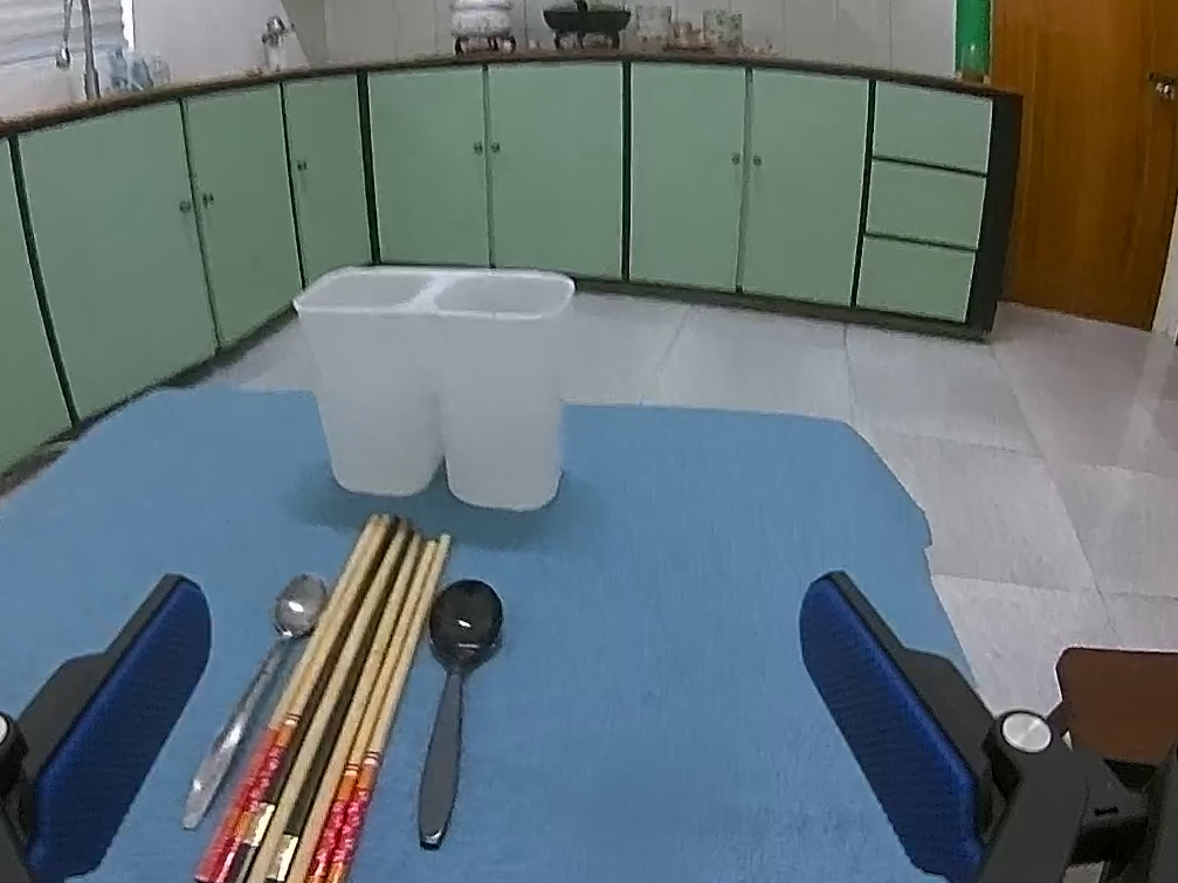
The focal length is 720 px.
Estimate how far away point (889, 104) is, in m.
1.676
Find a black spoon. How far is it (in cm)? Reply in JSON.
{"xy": [459, 690], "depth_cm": 28.5}
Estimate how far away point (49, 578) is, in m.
0.346
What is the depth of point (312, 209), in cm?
216.2
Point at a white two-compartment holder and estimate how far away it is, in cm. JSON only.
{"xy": [438, 392], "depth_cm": 39.2}
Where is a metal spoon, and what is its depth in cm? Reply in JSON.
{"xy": [224, 756], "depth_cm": 25.0}
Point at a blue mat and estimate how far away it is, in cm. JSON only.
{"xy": [622, 790], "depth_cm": 23.8}
